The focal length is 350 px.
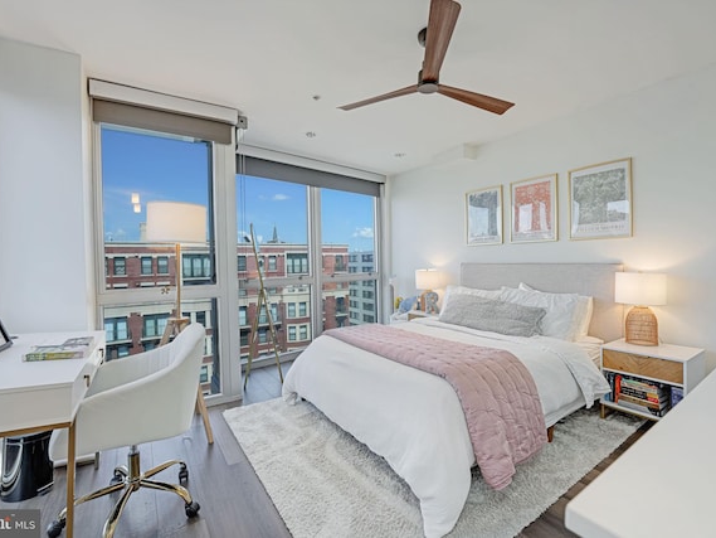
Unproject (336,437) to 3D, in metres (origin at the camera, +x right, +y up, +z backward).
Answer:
(-0.15, -1.20, -2.50)

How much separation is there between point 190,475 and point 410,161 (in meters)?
4.09

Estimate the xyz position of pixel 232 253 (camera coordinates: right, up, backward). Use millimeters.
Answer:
(-1174, 140, -3277)

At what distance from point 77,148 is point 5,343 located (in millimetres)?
1273

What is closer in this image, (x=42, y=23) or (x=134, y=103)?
(x=42, y=23)

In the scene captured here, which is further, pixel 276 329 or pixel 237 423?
pixel 276 329

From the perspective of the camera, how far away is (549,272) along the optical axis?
11.3 ft

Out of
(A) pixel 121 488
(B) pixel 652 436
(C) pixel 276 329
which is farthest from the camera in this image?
(C) pixel 276 329

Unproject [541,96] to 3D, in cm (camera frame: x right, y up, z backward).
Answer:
(153, 143, -293)

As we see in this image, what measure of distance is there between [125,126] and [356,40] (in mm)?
1945

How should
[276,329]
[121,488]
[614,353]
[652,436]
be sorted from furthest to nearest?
[276,329] > [614,353] > [121,488] > [652,436]

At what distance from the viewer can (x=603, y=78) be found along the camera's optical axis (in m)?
2.66

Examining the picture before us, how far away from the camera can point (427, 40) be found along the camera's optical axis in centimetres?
174

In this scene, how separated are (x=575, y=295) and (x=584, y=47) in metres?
1.93

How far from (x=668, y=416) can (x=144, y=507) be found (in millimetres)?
2319

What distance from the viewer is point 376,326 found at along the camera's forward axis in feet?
10.6

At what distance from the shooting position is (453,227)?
4.49 metres

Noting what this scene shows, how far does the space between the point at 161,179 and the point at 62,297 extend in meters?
1.30

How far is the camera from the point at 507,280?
3.79 m

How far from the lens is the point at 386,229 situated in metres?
5.40

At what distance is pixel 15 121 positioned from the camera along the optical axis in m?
2.14

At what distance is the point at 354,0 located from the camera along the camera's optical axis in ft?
6.06
